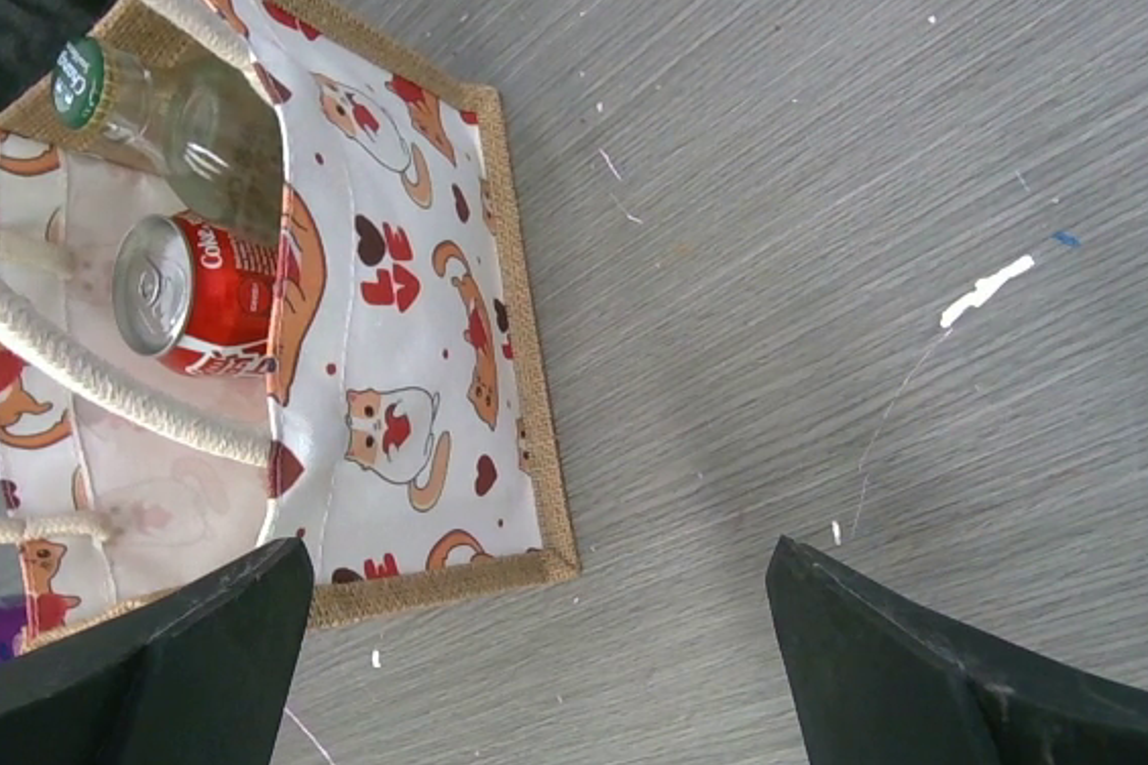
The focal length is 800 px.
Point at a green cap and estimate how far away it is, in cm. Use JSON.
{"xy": [82, 70], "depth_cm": 22.7}
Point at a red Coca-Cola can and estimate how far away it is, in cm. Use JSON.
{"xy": [190, 283], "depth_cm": 28.9}
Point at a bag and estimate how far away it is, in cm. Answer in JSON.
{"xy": [404, 446], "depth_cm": 25.7}
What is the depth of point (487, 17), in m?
0.357
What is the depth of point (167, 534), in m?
0.323
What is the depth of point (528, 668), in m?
0.345
